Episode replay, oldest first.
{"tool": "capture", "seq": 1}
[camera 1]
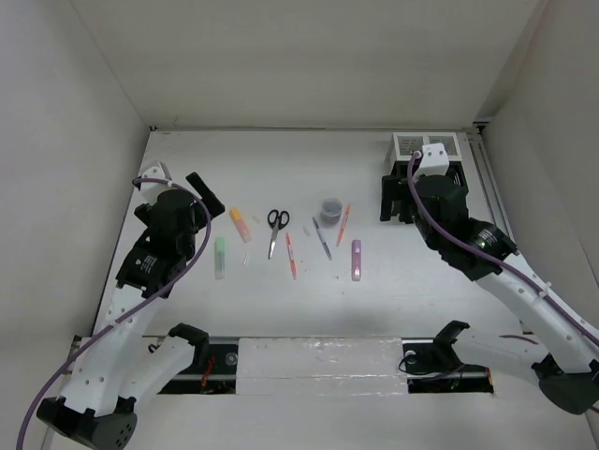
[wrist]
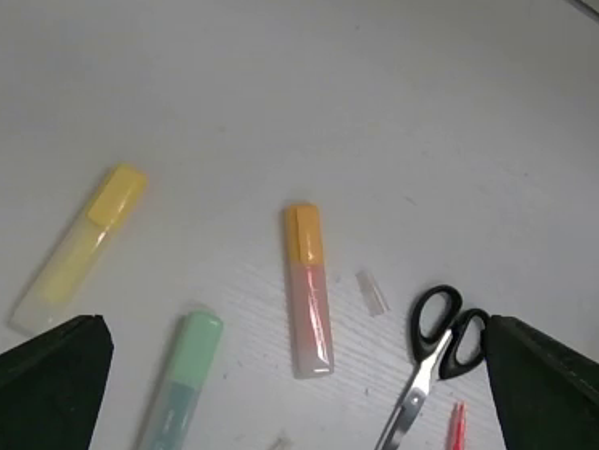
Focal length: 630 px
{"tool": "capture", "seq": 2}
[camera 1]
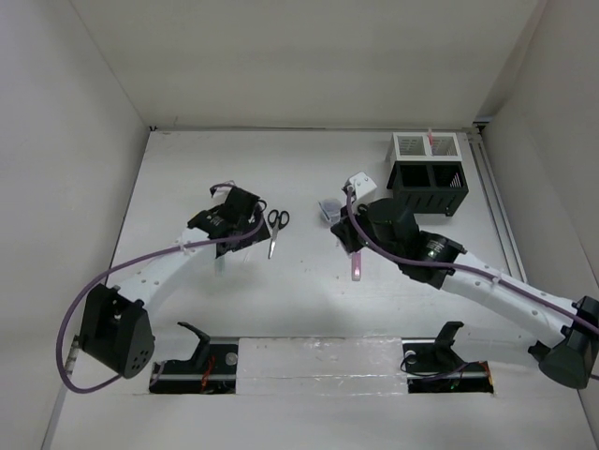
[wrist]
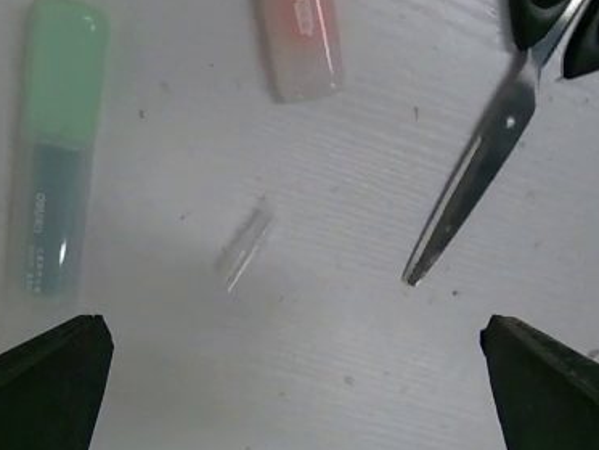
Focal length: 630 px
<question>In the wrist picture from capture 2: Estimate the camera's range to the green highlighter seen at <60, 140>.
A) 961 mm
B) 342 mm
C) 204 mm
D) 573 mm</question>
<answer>C</answer>
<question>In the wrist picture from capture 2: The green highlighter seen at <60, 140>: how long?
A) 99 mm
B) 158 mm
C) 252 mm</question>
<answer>A</answer>
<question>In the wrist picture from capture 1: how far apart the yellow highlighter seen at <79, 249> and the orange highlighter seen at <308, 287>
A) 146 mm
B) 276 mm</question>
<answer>A</answer>
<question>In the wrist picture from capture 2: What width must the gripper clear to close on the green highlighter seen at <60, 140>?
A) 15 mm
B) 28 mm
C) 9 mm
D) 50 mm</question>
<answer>B</answer>
